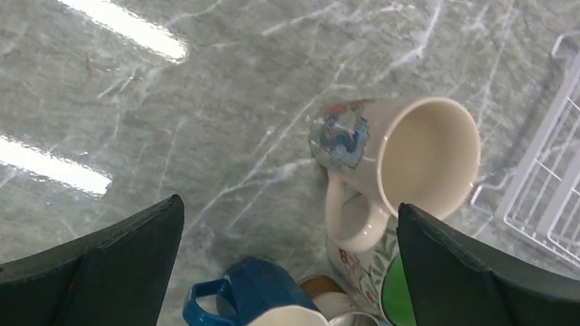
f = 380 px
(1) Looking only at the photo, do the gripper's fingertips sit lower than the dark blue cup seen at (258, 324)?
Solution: no
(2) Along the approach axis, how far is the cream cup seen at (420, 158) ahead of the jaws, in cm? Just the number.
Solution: 12.6
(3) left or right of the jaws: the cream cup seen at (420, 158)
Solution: right
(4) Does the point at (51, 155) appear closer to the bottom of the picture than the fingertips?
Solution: no
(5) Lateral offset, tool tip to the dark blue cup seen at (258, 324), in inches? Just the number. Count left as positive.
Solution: 1.1
